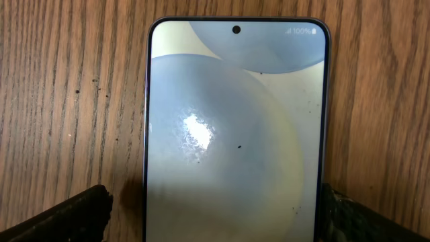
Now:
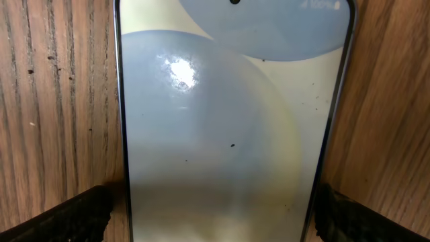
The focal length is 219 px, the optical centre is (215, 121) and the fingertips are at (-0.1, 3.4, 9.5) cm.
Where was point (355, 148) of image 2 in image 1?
[353, 153]
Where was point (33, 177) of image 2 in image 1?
[61, 185]
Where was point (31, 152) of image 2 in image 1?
[64, 160]
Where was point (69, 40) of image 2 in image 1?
[110, 67]
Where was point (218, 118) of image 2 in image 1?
[223, 123]
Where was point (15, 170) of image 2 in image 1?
[47, 178]
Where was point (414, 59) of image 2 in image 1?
[388, 73]
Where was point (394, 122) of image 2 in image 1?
[384, 126]
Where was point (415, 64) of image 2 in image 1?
[390, 77]
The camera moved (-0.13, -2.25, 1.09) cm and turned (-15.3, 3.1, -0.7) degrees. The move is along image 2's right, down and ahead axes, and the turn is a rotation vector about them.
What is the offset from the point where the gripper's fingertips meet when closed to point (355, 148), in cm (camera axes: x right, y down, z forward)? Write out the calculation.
Match in image 1: (353, 153)
Lens distortion: small
Without the rotation = (353, 153) rotated by (15.3, -3.1, 0.7) degrees = (336, 96)
Parallax in y = 96 - 148 = -52 px
Pixels from centre = 96 - 121 = -25 px
Depth = (focal length × move down - pixels from centre × move ahead) / parallax = (219 × (-2.25) - (-25) × 1.09) / (-52) = (-492.75 - (-27.25)) / (-52) = -465.5 / (-52) = 9.0 cm
Right of the camera = (x - centre x) × depth / focal length = (355 - 215) × 9.0 / 219 = 5.8 cm
Down from the camera = (y - centre y) × depth / focal length = (148 - 121) × 9.0 / 219 = 1.1 cm
From the fingertips = (right, down, depth) - fingertips = (5.8, 1.1, 9.0) - (-0.1, 3.4, 9.5) = (5.9, -2.3, -0.5) cm
Between the fingers? no
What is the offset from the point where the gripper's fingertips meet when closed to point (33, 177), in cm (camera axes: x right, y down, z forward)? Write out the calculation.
Match in image 1: (61, 185)
Lens distortion: small
Without the rotation = (61, 185) rotated by (15.3, -3.1, 0.7) degrees = (49, 124)
Parallax in y = 124 - 177 = -53 px
Pixels from centre = 124 - 121 = 3 px
Depth = (focal length × move down - pixels from centre × move ahead) / parallax = (219 × (-2.25) - 3 × 1.09) / (-53) = (-492.75 - 3.27) / (-53) = -496.02 / (-53) = 9.4 cm
Right of the camera = (x - centre x) × depth / focal length = (33 - 215) × 9.4 / 219 = -7.8 cm
Down from the camera = (y - centre y) × depth / focal length = (177 - 121) × 9.4 / 219 = 2.4 cm
From the fingertips = (right, down, depth) - fingertips = (-7.8, 2.4, 9.4) - (-0.1, 3.4, 9.5) = (-7.7, -1.0, -0.1) cm
Between the fingers? no
